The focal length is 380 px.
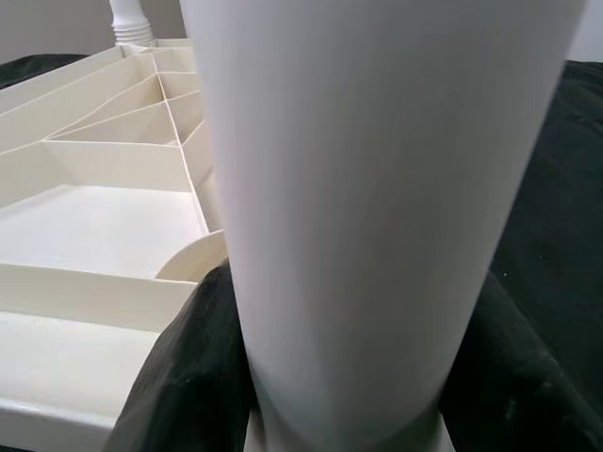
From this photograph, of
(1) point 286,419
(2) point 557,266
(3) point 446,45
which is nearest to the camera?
(3) point 446,45

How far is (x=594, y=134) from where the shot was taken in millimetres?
315

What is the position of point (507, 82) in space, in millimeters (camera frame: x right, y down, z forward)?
(23, -16, 42)

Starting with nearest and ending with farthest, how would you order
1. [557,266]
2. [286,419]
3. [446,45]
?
1. [446,45]
2. [286,419]
3. [557,266]

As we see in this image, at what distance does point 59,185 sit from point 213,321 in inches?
9.51

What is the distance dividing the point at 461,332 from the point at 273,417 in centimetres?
3.3

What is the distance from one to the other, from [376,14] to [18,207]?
0.875 feet

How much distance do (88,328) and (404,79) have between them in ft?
0.535

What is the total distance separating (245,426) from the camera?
0.208ft

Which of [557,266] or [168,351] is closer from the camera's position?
[168,351]

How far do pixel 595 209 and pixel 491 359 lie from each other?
0.222 meters

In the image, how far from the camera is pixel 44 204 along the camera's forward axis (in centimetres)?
23.5

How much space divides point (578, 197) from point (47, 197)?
1.093 ft

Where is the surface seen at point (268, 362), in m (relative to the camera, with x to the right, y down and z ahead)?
(-0.005, 0.022, 0.058)

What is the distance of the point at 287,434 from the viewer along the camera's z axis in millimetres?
63

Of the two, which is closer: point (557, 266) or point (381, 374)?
point (381, 374)

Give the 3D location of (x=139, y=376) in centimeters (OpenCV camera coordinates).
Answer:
(-2.5, 2.4, 5.8)

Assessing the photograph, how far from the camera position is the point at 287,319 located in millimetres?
52

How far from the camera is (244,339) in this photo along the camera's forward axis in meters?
0.061

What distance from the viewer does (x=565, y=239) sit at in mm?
202

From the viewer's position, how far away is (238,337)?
0.061m

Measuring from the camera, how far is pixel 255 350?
5.9 cm

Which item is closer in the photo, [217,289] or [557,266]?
[217,289]
